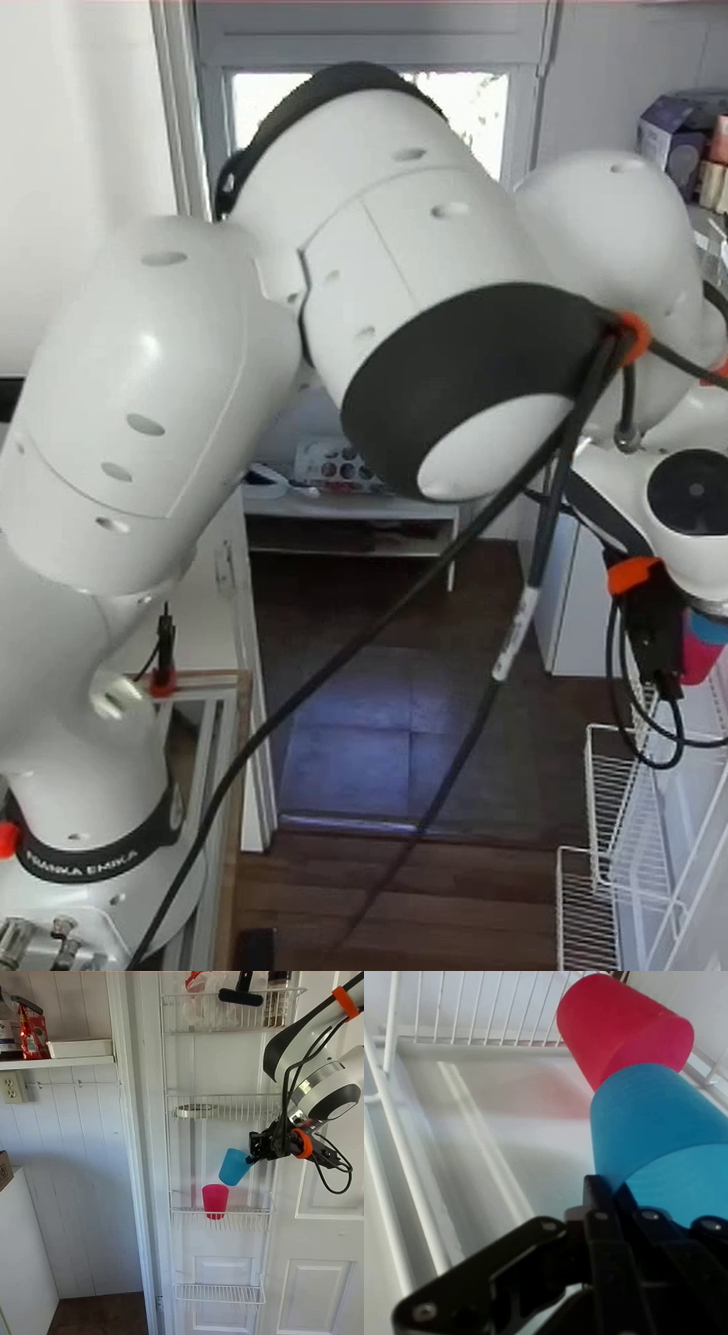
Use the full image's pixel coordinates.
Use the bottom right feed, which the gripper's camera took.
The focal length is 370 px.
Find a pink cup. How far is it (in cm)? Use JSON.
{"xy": [616, 1027], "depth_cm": 23.2}
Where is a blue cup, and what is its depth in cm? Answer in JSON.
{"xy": [667, 1118], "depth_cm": 14.9}
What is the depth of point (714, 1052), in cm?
97.3
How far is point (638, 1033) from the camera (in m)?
0.224
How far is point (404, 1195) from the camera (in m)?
0.179
